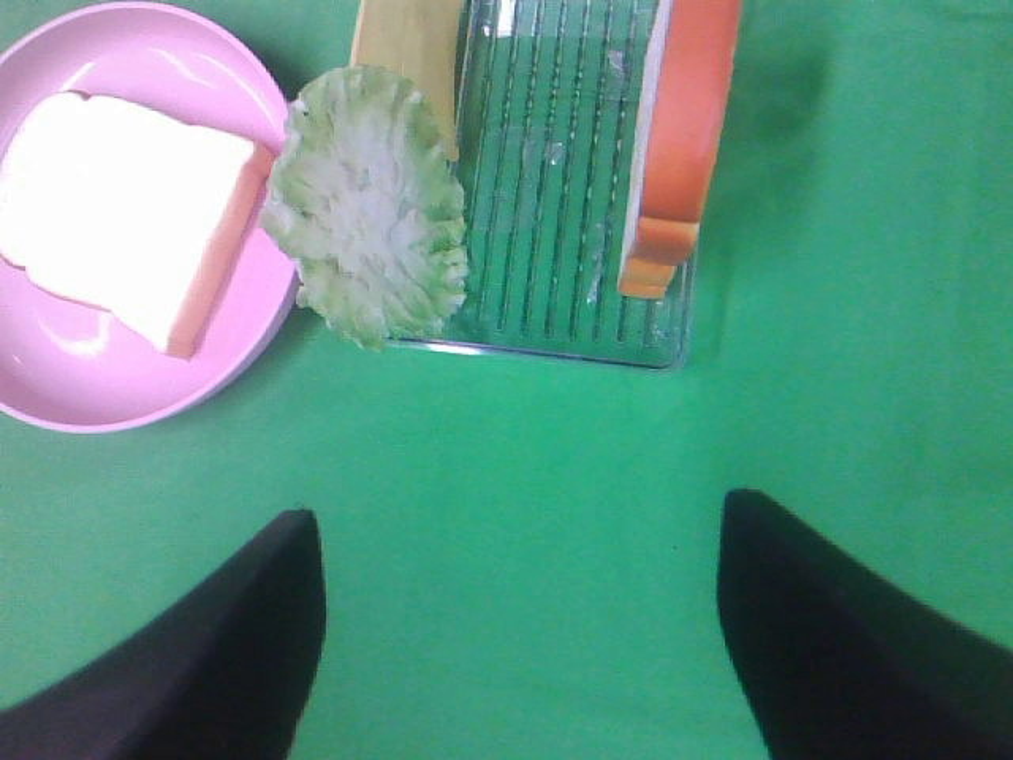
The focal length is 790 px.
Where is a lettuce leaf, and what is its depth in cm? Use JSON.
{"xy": [368, 205], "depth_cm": 30.3}
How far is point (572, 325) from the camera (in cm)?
35.4
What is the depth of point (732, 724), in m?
0.317
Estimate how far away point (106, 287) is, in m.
0.378
